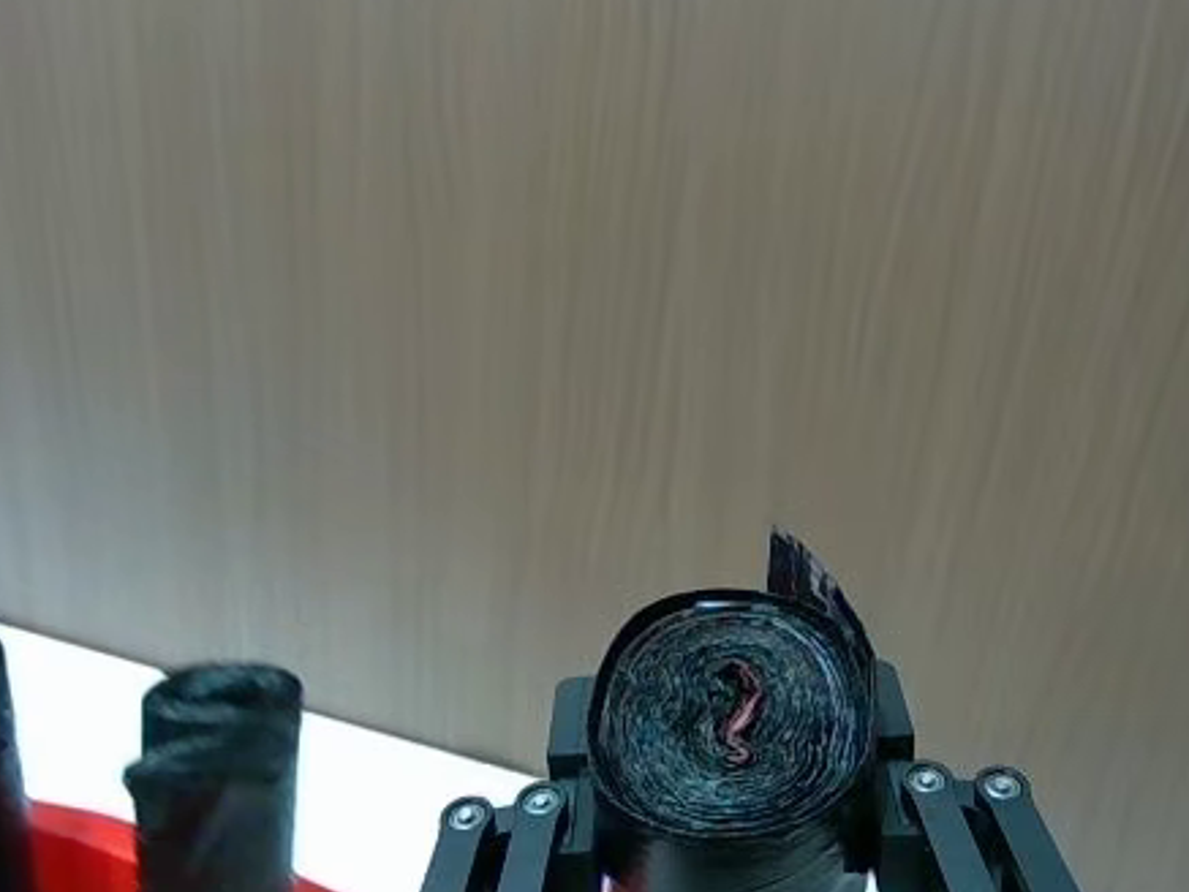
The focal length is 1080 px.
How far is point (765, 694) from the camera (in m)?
0.139
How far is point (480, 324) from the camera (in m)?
0.467
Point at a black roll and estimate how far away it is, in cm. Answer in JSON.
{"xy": [213, 779], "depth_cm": 31.3}
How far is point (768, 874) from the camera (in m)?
0.128
